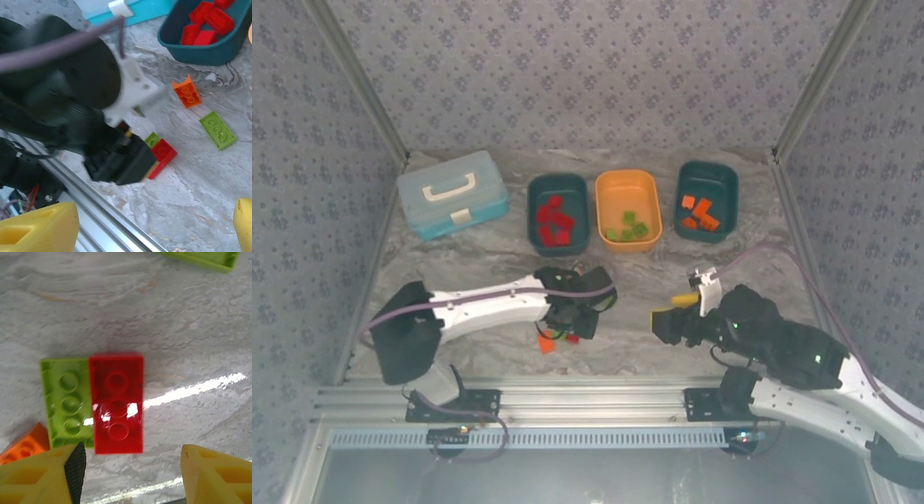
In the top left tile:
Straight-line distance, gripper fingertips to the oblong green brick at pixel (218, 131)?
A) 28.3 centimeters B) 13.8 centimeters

A

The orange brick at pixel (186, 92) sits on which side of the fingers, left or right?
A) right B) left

A

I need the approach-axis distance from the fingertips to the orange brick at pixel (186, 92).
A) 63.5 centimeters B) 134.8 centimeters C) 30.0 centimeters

C

